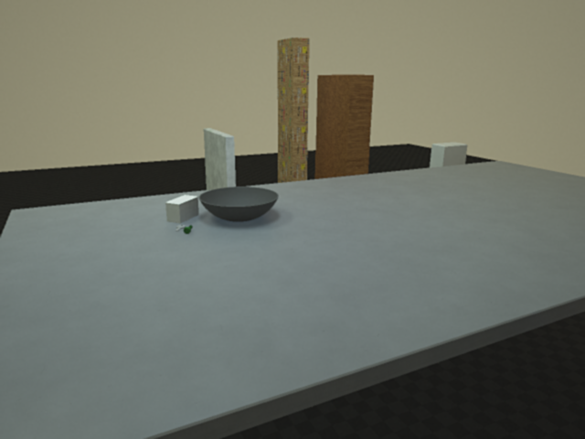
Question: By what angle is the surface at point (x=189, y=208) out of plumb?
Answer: approx. 0 deg

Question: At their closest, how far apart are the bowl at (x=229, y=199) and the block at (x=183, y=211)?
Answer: approx. 8 mm

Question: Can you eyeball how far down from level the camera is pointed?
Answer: approx. 18 deg

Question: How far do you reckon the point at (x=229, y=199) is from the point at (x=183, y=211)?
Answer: approx. 146 mm

